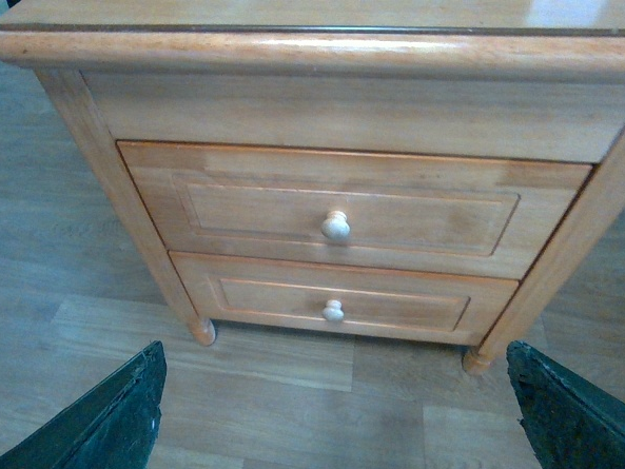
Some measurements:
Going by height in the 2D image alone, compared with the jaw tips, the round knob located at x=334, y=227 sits higher.
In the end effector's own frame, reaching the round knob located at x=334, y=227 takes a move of 2.5 cm right, 8.7 cm down and 24.9 cm forward.
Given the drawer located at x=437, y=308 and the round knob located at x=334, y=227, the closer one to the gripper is the round knob.
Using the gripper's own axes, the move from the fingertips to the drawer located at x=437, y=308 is 15.2 cm right, 21.6 cm down and 30.5 cm forward.
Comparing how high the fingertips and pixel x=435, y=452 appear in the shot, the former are higher.
